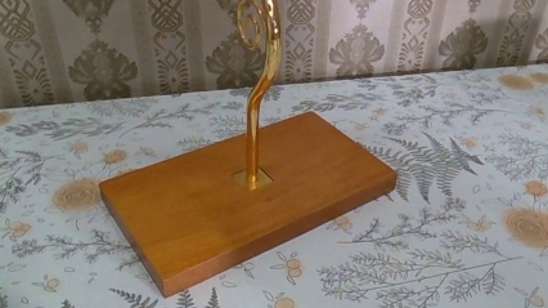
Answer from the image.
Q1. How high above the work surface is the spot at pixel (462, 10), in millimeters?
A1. 68

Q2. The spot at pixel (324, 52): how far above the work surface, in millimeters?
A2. 28

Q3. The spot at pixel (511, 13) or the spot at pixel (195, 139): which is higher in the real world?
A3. spot at pixel (511, 13)

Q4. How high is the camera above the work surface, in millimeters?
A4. 268

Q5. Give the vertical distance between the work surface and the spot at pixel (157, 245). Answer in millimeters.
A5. 18

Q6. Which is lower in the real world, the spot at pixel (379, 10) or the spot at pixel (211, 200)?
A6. spot at pixel (211, 200)

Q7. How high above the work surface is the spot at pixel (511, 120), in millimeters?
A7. 0

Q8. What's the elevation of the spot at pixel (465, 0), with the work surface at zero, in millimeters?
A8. 80

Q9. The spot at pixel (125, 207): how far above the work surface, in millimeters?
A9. 18

